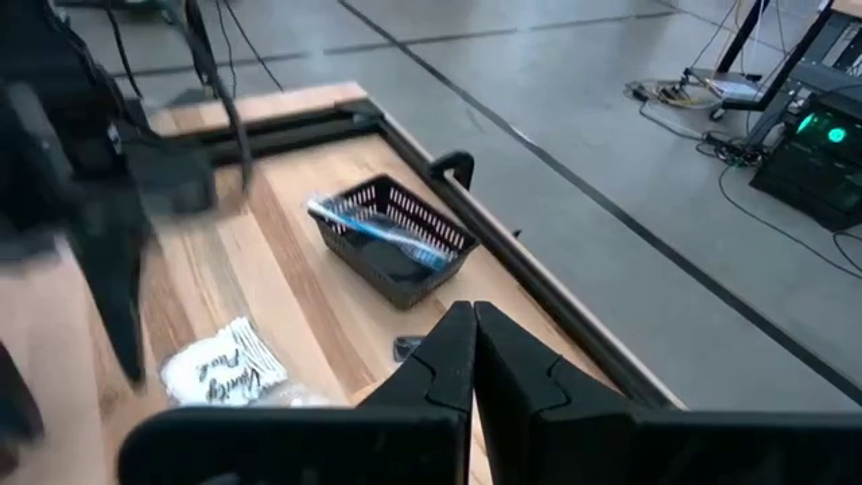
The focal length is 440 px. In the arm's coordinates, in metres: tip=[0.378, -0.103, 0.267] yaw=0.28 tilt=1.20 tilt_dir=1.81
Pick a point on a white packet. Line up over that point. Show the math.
White packet: pixel (222, 364)
Going straight down, the gripper lands: below the picture
Gap right in the picture ≈ -0.170 m
Gap up in the picture ≈ 0.148 m
Picture right, in the arm's axes = (cos(yaw), sin(yaw)) = (cos(0.28), sin(0.28)) = (0.961, 0.276)
Picture up, in the arm's axes = (-sin(yaw), cos(yaw)) = (-0.276, 0.961)
Move = gap right * picture right + gap up * picture up = -0.170 * (0.961, 0.276) + 0.148 * (-0.276, 0.961) = (-0.204, 0.095) m
Goal = tip + move = (0.378, -0.103) + (-0.204, 0.095) = (0.174, -0.008) m
Distance to move = sqrt((-0.204)^2 + 0.095^2) = 0.225 m
Lined up before moving (within 0.02 m)? 0.225 >= 0.02, so no
